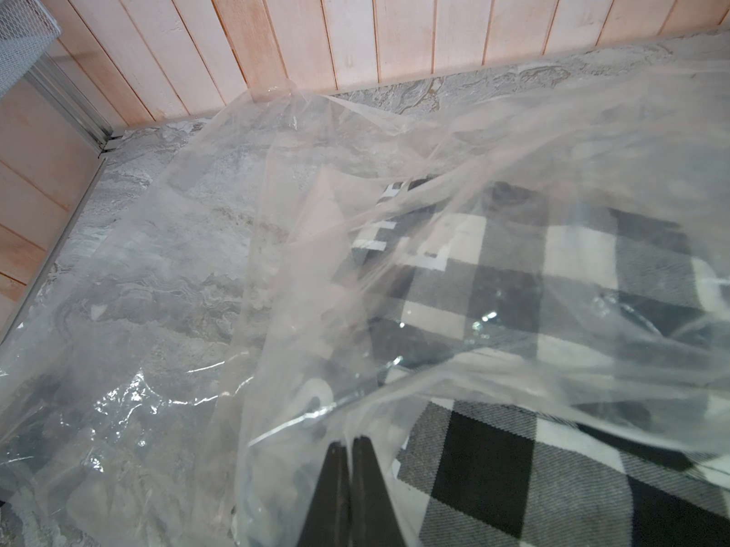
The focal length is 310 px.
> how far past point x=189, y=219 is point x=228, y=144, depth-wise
Roughly 2.2 inches.
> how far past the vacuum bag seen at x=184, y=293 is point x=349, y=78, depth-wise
Roughly 5.5 inches.
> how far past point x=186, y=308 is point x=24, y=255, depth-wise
Roughly 4.5 inches.
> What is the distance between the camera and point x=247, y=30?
Roughly 16.2 inches.
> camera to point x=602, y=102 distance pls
Roughly 13.6 inches.
